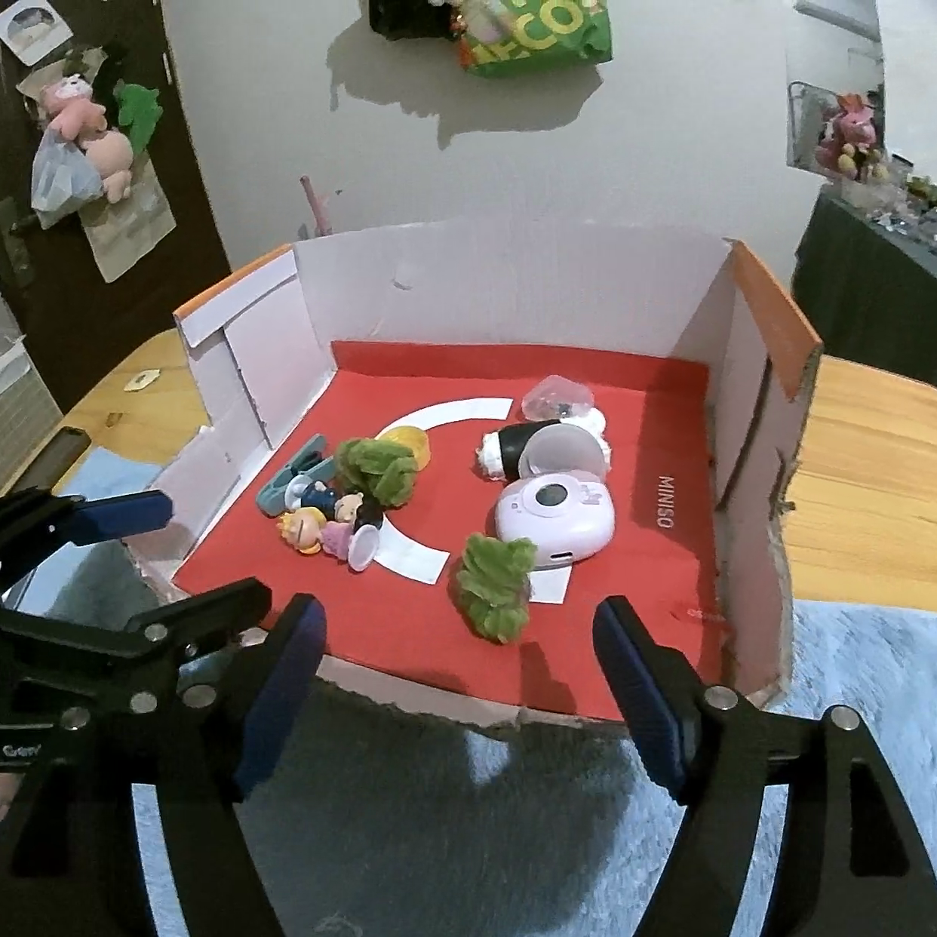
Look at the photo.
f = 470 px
Width of the green fuzzy toy at pixel <491, 580> please.
about 2.7 cm
Which sits in front relative to the camera, the blue rug at pixel <424, 849> or the green fuzzy toy at pixel <491, 580>?
the blue rug
